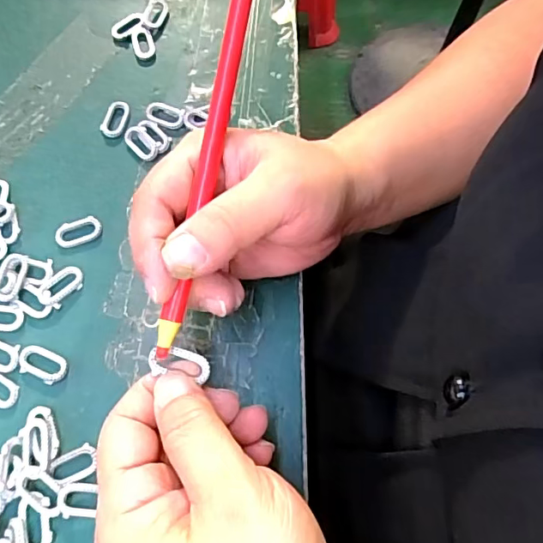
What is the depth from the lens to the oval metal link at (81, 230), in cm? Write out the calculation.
Opposite edges: (55, 240), (101, 225)
Actual size parallel to the image plane ≈ 2.6 cm
Size in the image = √((101 − 55)² + (240 − 225)²) = 48 px
Focal length ≈ 510 px
Distance = focal length × actual size / size in the image = 510 × 2.6 / 48 = 27.6 cm
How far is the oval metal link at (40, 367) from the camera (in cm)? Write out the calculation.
Opposite edges: (19, 355), (66, 375)
Actual size parallel to the image plane ≈ 2.5 cm
Size in the image = √((66 − 19)² + (375 − 355)²) = 51 px
Distance = focal length × actual size / size in the image = 510 × 2.5 / 51 = 25.0 cm
